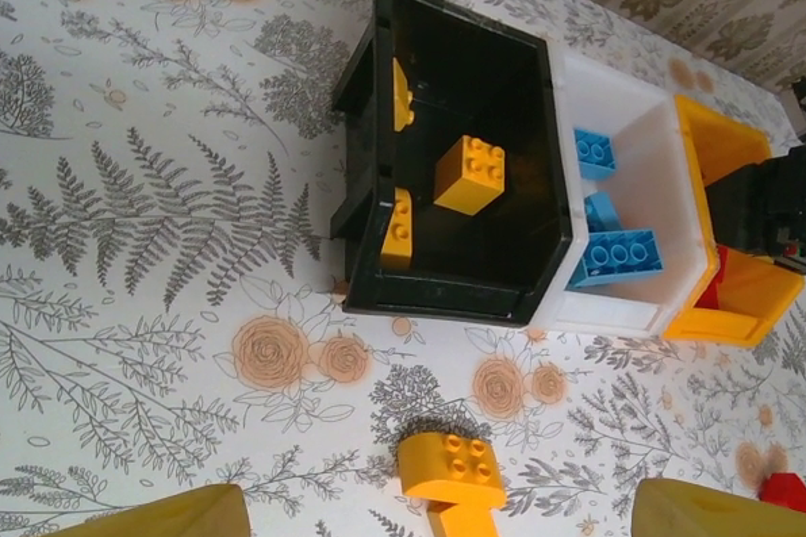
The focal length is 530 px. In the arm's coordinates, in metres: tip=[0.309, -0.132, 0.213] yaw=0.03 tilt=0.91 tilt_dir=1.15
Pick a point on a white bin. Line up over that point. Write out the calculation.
White bin: at (598, 100)
Spot straight below the gripper: (245, 503)
Error right in the picture ≈ 0.208 m
Error up in the picture ≈ 0.272 m
Picture right, in the arm's axes = (cos(yaw), sin(yaw)) = (cos(0.03), sin(0.03)) = (1.000, 0.030)
Picture up, in the arm's axes = (-sin(yaw), cos(yaw)) = (-0.030, 1.000)
Move = error right × picture right + error up × picture up = 0.208 × (1.000, 0.030) + 0.272 × (-0.030, 1.000) = (0.200, 0.278) m
New position = tip + move = (0.309, -0.132) + (0.200, 0.278) = (0.509, 0.146) m
Distance to move = √(0.200² + 0.278²) = 0.342 m
Lined up before the move (within 0.02 m)? 0.342 ≥ 0.02, so no
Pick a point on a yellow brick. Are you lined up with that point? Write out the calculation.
Yellow brick: at (469, 172)
Spot straight below the gripper: (245, 503)
Error right in the picture ≈ 0.108 m
Error up in the picture ≈ 0.192 m
Picture right, in the arm's axes = (cos(yaw), sin(yaw)) = (cos(0.03), sin(0.03)) = (1.000, 0.030)
Picture up, in the arm's axes = (-sin(yaw), cos(yaw)) = (-0.030, 1.000)
Move = error right × picture right + error up × picture up = 0.108 × (1.000, 0.030) + 0.192 × (-0.030, 1.000) = (0.102, 0.195) m
New position = tip + move = (0.309, -0.132) + (0.102, 0.195) = (0.411, 0.063) m
Distance to move = √(0.102² + 0.195²) = 0.220 m
Lined up (within 0.02 m)? 0.220 ≥ 0.02, so no
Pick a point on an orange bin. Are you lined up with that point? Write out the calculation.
Orange bin: at (757, 290)
Spot straight below the gripper: (245, 503)
Error right in the picture ≈ 0.384 m
Error up in the picture ≈ 0.160 m
Picture right, in the arm's axes = (cos(yaw), sin(yaw)) = (cos(0.03), sin(0.03)) = (1.000, 0.030)
Picture up, in the arm's axes = (-sin(yaw), cos(yaw)) = (-0.030, 1.000)
Move = error right × picture right + error up × picture up = 0.384 × (1.000, 0.030) + 0.160 × (-0.030, 1.000) = (0.379, 0.172) m
New position = tip + move = (0.309, -0.132) + (0.379, 0.172) = (0.688, 0.040) m
Distance to move = √(0.379² + 0.172²) = 0.416 m
Lined up (within 0.02 m)? 0.416 ≥ 0.02, so no
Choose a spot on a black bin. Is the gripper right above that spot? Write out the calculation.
Black bin: at (484, 267)
Spot straight below the gripper: (245, 503)
Error right in the picture ≈ 0.142 m
Error up in the picture ≈ 0.150 m
Picture right, in the arm's axes = (cos(yaw), sin(yaw)) = (cos(0.03), sin(0.03)) = (1.000, 0.030)
Picture up, in the arm's axes = (-sin(yaw), cos(yaw)) = (-0.030, 1.000)
Move = error right × picture right + error up × picture up = 0.142 × (1.000, 0.030) + 0.150 × (-0.030, 1.000) = (0.137, 0.154) m
New position = tip + move = (0.309, -0.132) + (0.137, 0.154) = (0.446, 0.022) m
Distance to move = √(0.137² + 0.154²) = 0.206 m
Lined up (within 0.02 m)? 0.206 ≥ 0.02, so no
